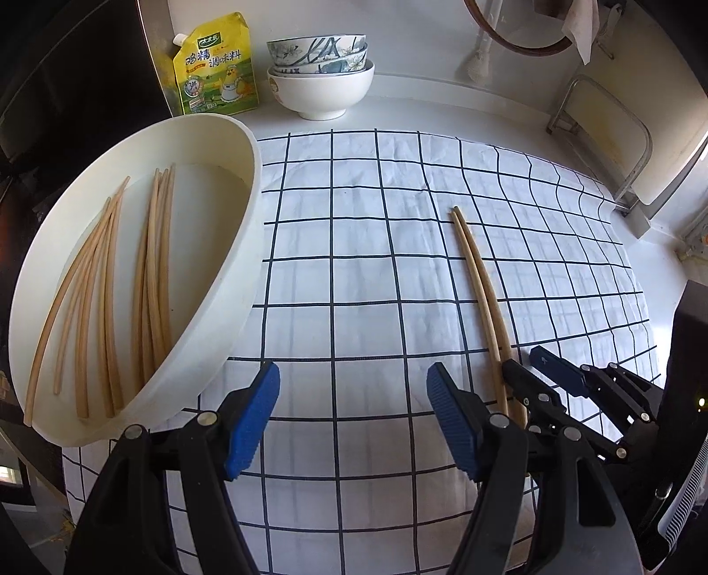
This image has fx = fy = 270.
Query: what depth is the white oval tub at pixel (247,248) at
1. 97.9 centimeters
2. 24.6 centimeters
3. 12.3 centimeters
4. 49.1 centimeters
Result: 3
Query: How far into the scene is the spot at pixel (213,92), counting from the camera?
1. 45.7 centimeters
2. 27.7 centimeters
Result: 2
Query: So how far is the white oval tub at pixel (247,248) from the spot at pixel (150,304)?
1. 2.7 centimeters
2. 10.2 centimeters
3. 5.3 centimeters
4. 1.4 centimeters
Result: 2
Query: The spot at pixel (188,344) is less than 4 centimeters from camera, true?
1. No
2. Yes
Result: 1
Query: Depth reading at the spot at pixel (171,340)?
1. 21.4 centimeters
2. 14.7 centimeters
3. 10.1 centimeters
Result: 2
